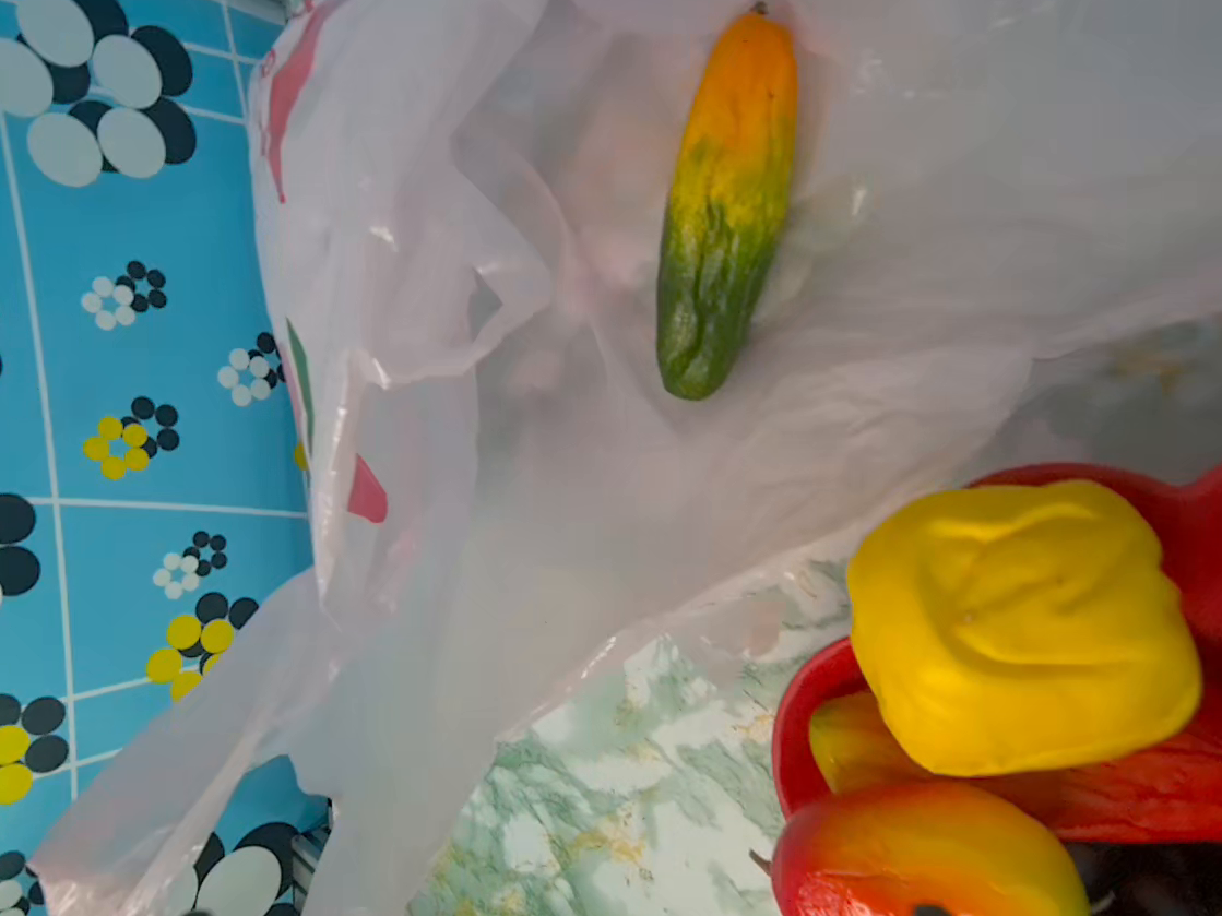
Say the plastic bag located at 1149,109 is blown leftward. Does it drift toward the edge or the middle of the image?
the middle
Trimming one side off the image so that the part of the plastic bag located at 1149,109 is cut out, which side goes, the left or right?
right
